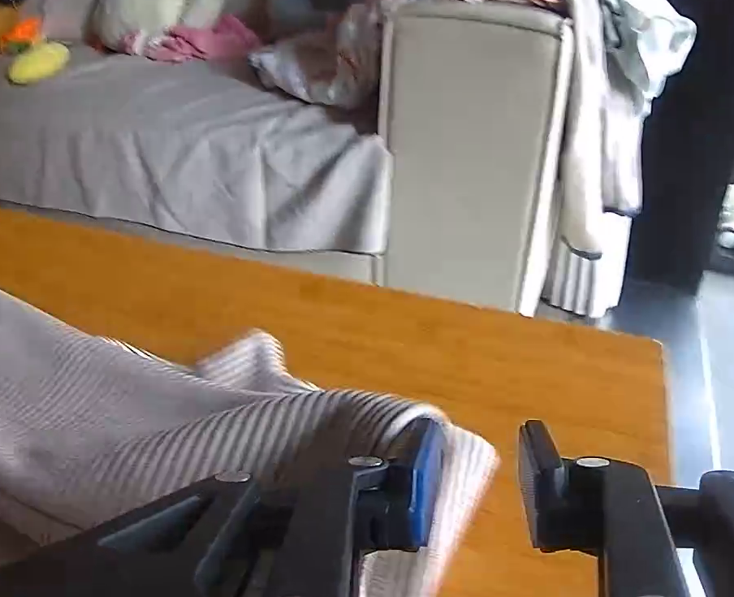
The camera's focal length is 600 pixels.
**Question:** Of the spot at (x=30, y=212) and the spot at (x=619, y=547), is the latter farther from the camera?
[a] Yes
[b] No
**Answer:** [b] No

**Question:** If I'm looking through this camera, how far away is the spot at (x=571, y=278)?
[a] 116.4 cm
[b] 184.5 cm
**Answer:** [a] 116.4 cm

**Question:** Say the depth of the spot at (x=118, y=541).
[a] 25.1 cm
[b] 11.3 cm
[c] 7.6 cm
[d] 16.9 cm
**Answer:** [c] 7.6 cm

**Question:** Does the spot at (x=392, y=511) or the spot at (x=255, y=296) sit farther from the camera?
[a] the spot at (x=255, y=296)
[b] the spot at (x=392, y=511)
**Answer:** [a] the spot at (x=255, y=296)

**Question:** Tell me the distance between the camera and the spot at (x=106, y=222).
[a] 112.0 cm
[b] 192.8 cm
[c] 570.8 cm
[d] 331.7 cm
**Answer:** [a] 112.0 cm

